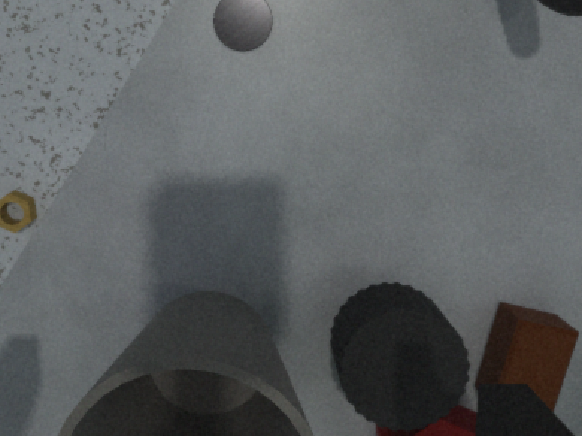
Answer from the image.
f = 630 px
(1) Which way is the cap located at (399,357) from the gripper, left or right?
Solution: right
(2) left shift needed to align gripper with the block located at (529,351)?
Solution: no
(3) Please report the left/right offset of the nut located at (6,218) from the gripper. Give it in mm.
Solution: left 79 millimetres
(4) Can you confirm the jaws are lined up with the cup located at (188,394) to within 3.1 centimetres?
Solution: no
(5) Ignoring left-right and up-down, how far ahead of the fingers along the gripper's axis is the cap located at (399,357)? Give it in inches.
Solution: 3.1 inches
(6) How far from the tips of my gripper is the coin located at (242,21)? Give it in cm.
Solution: 13.6 centimetres
